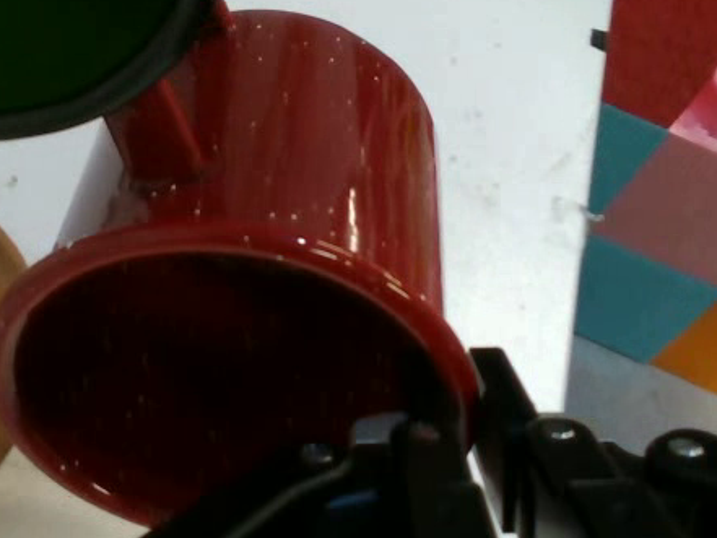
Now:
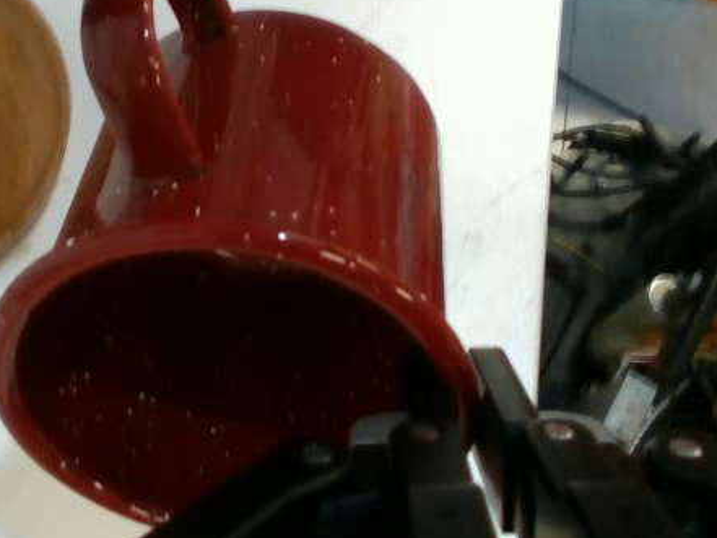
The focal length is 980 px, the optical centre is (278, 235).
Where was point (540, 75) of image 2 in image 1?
hidden
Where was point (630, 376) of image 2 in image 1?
out of view
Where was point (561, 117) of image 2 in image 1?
hidden
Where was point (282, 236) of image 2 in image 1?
moved
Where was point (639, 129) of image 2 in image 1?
hidden
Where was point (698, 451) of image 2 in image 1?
on the gripper
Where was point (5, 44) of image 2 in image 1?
out of view
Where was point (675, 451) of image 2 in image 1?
on the gripper
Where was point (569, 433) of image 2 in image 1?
on the gripper
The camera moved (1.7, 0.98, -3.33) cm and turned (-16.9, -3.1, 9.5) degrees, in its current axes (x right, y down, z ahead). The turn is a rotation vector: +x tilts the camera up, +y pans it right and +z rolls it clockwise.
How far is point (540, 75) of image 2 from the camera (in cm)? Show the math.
Match in image 1: hidden, so can't triangulate
Estimated depth ≈ 39.7 cm
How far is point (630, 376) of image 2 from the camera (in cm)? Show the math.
Match in image 1: out of view, so can't triangulate
Estimated depth ≈ 66.4 cm
